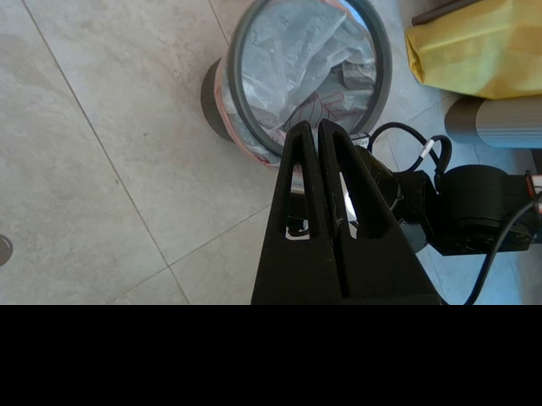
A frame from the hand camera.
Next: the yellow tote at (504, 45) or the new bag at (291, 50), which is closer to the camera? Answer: new bag
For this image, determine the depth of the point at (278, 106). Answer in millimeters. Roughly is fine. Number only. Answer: 528
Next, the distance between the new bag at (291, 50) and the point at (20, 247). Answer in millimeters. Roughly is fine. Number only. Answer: 567
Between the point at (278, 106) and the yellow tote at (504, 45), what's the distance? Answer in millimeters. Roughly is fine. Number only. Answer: 566
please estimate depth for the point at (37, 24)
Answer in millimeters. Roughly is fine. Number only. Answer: 627
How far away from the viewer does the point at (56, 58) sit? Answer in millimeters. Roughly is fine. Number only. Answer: 638
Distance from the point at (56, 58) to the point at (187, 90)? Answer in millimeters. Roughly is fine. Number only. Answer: 230
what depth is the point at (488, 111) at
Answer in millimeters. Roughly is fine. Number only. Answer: 866
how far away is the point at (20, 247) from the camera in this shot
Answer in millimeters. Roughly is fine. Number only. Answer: 625
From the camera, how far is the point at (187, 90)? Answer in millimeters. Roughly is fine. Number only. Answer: 723
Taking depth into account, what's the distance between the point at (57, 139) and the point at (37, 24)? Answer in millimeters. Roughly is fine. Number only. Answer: 203
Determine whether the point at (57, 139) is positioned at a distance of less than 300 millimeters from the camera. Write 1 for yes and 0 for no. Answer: 0
